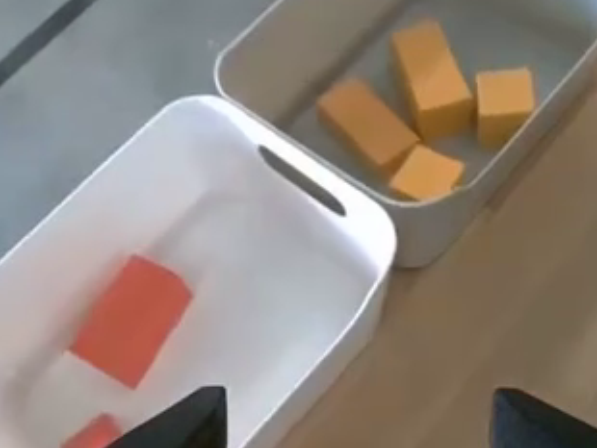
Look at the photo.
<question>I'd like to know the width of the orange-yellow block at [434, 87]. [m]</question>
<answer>My estimate is 0.032 m.</answer>
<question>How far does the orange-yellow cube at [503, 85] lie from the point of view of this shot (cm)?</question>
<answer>Maybe 33.7 cm.</answer>
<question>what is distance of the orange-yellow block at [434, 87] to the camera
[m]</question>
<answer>Close to 0.343 m.</answer>
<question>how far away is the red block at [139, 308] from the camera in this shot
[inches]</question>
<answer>The depth is 12.9 in.</answer>
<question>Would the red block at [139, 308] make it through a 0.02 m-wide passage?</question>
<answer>nope</answer>
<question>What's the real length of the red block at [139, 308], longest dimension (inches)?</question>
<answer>Best guess, 2.5 in.</answer>
